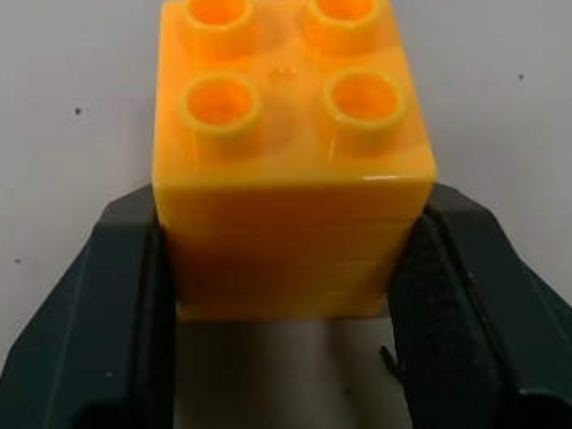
**Pick the nearer of the spot at pixel (4, 149) and the spot at pixel (102, 295).**
the spot at pixel (102, 295)

**Could you estimate how much farther the spot at pixel (10, 133) is from the camera than the spot at pixel (294, 254)?**
approximately 2.5cm

**camera to the spot at pixel (255, 79) distance pls**
approximately 8.0cm

**From where this photo was taken, how far away is the spot at pixel (363, 357)?**
approximately 9.4cm

**Compute the depth of the spot at pixel (231, 84) in camera coordinates.**
approximately 7.5cm

**Estimate the real-world distance between the spot at pixel (102, 295) and the spot at pixel (4, 149).**
approximately 5.5cm

